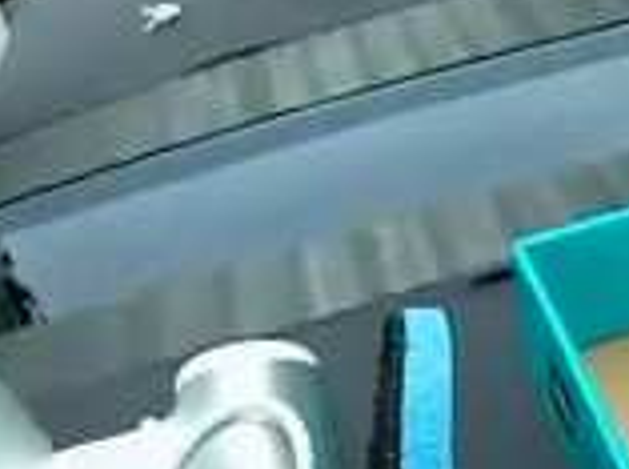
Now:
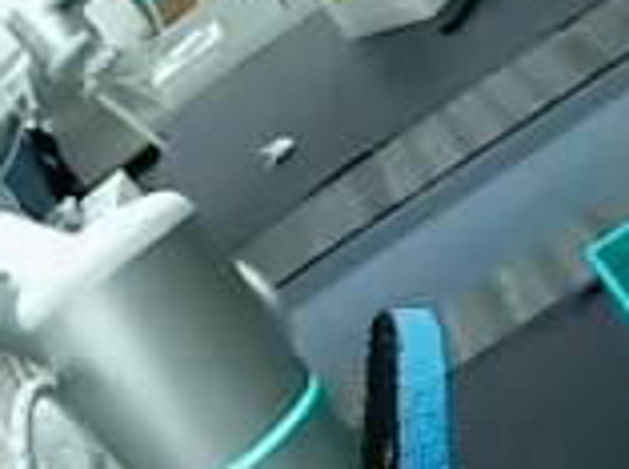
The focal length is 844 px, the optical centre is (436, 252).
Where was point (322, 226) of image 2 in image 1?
[189, 111]
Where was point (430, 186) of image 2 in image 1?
[319, 104]
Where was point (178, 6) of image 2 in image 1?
out of view
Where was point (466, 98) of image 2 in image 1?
[383, 23]
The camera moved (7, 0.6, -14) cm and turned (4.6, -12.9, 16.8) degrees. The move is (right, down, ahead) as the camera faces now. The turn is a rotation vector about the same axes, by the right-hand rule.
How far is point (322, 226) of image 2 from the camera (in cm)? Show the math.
Match in image 1: (189, 111)
Lens distortion: too large to triangulate
Estimated depth ≈ 142.0 cm
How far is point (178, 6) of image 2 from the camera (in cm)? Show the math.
Match in image 1: out of view, so can't triangulate
Estimated depth ≈ 422.9 cm
